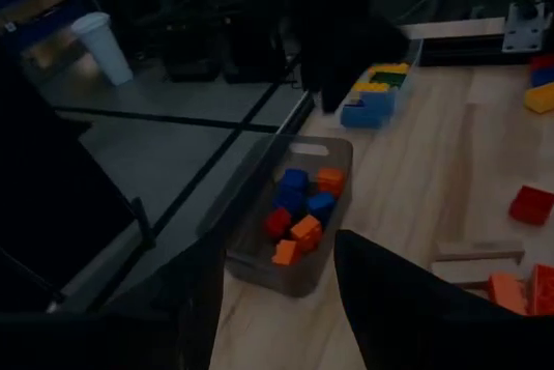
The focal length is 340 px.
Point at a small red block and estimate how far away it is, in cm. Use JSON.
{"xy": [278, 221], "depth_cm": 42.3}
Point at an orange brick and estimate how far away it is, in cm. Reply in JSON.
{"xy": [505, 286], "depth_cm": 29.7}
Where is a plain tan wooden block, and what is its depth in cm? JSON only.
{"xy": [471, 250], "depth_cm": 33.7}
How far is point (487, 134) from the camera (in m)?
0.47
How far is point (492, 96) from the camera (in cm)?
51.6
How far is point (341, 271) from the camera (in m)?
0.10
